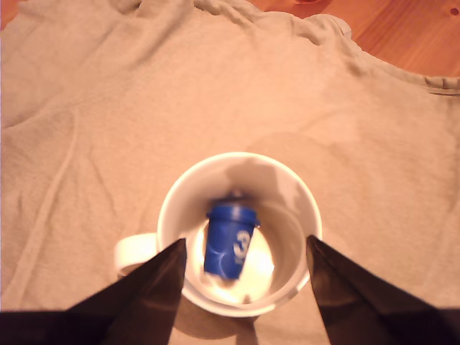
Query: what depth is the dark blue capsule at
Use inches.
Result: 7.2
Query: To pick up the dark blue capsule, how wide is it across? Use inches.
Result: 1.0
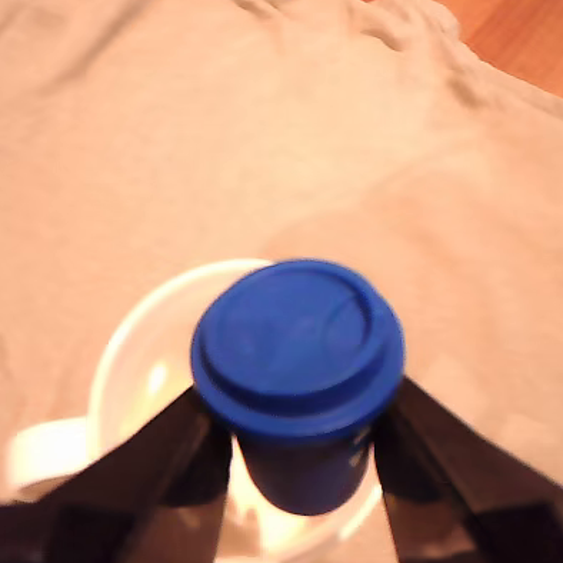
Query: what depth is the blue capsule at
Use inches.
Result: 3.9
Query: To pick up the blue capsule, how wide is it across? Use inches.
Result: 1.3
